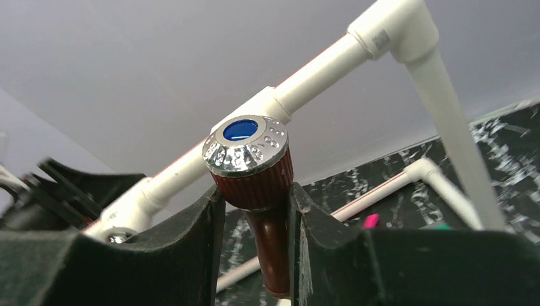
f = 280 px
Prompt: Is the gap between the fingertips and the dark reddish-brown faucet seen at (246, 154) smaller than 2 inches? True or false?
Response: true

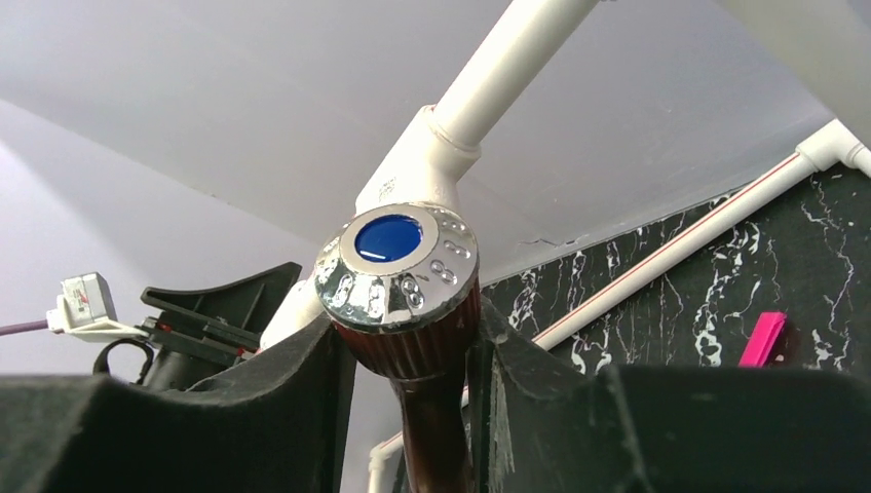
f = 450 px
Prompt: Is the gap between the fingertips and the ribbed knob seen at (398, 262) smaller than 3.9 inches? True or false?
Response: true

